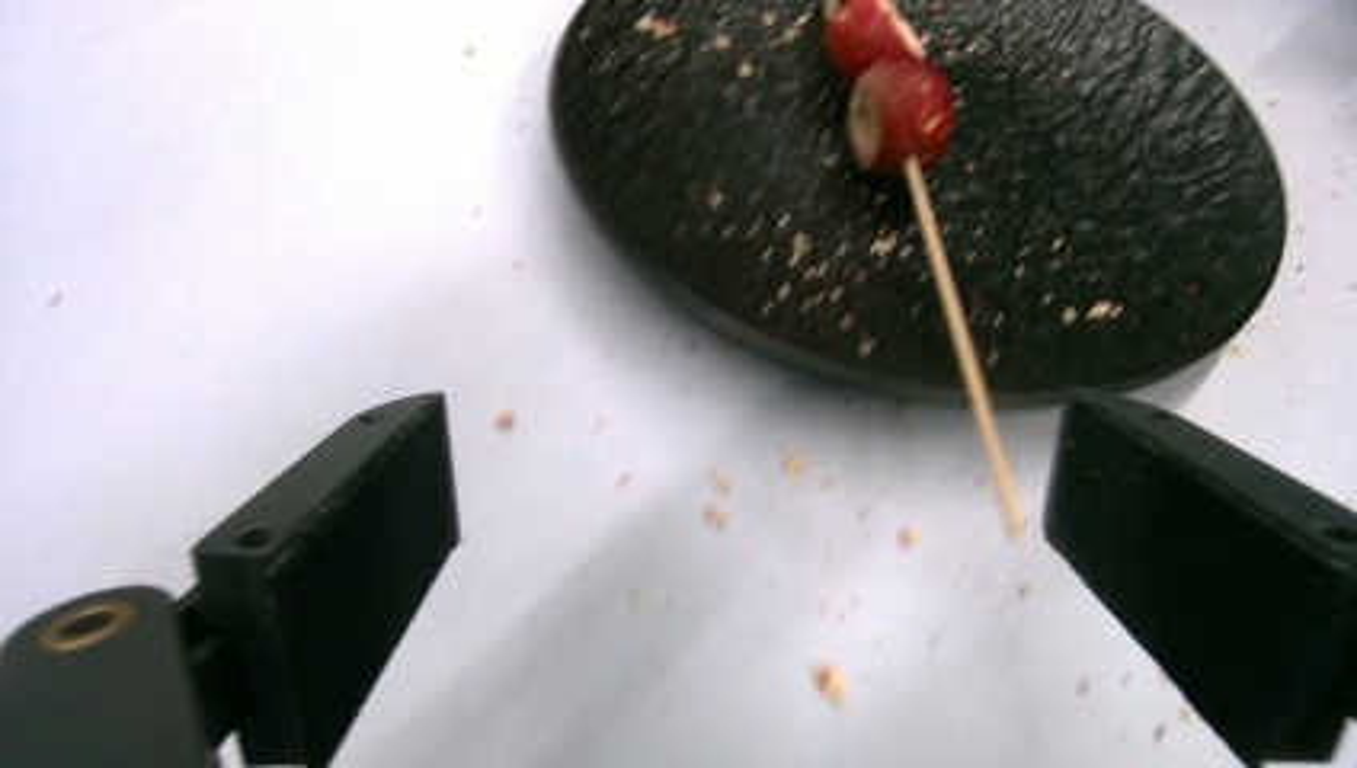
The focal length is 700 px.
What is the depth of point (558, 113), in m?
0.19
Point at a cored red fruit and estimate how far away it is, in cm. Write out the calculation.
Location: (900, 120)
Endpoints: (900, 62), (900, 171)
Apparent span = 171 − 62 = 109 px
True span ≈ 2.9 cm
Distance from the camera = focal length × true span / apparent span = 700 × 2.9 / 109 = 18.6 cm
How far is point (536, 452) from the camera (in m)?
0.16
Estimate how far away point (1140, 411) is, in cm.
8.6
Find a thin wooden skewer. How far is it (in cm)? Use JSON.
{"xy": [1016, 520], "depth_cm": 15.6}
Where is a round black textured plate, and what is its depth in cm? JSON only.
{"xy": [1105, 184], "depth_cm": 20.2}
